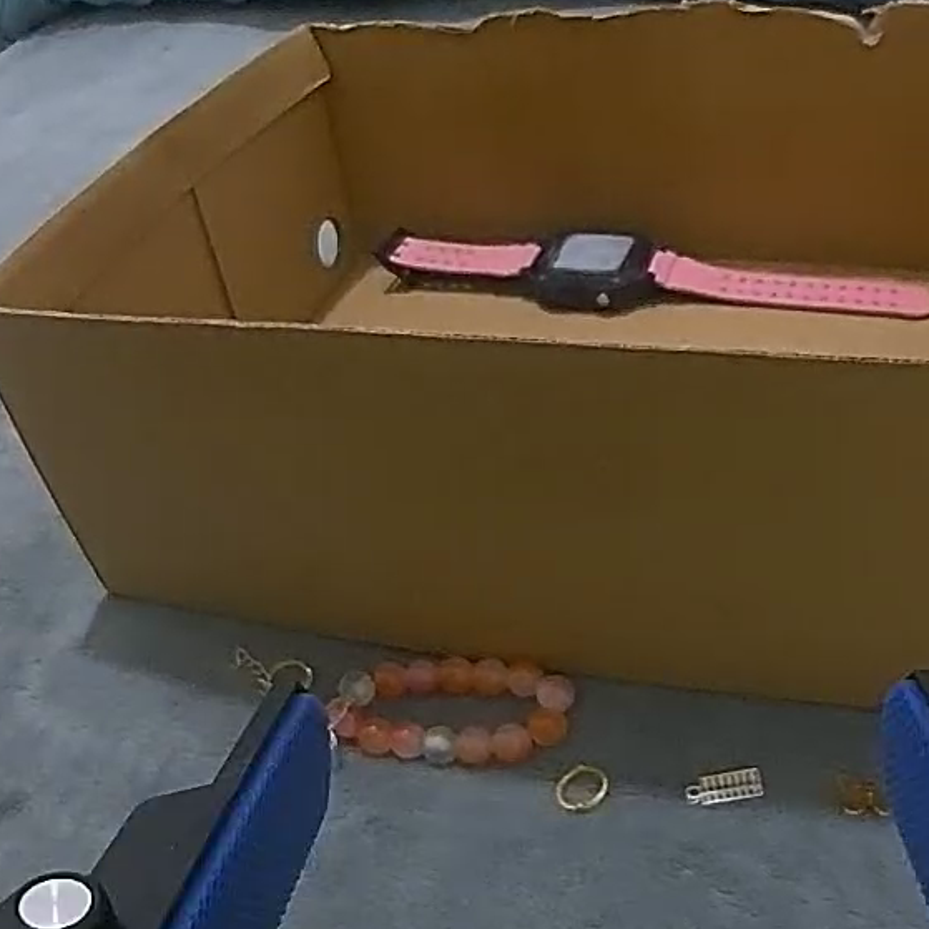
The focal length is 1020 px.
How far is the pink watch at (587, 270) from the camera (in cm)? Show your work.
Actual size ~ 18.3 cm
Opposite edges: (386, 266), (833, 276)
Size in pixels = sqrt((833 - 386)**2 + (276 - 266)**2) = 447 px
Depth = focal length * actual size / size in pixels = 1020 * 18.3 / 447 = 41.8 cm
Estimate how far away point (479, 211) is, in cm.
42.3
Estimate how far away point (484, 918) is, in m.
0.21
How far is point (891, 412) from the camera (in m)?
0.18
